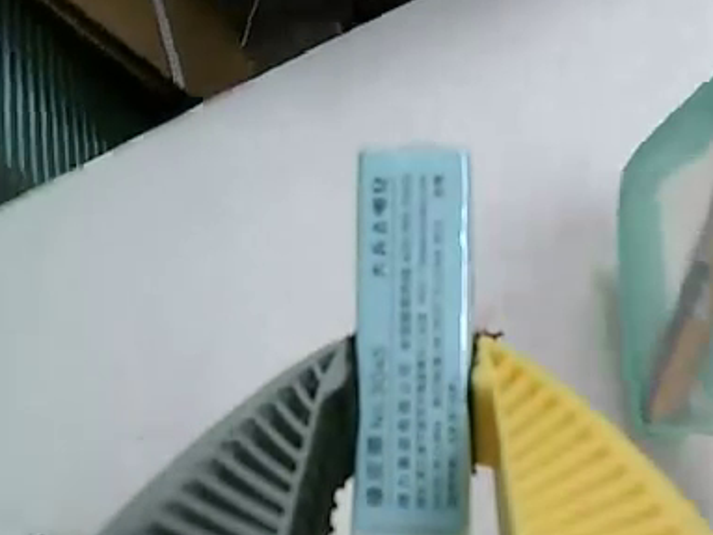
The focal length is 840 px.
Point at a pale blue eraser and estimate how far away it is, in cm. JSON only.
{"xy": [414, 252], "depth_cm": 13.2}
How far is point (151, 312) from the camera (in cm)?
48.8
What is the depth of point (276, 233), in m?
0.490
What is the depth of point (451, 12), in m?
0.535
